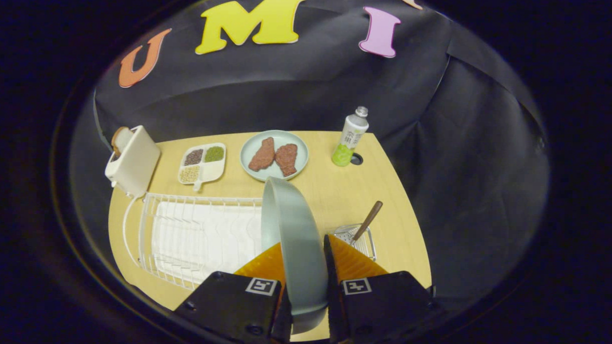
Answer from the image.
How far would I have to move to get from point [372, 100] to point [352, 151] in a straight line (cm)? approx 37.7 centimetres
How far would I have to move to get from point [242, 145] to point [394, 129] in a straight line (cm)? approx 78.9 centimetres
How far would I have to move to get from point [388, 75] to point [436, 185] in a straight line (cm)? approx 68.3 centimetres
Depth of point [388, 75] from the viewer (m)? 0.495 metres or so.
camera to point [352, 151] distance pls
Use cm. Close to 46.4 centimetres.
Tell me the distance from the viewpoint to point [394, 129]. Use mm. Point [394, 129] sits about 789 millimetres away.
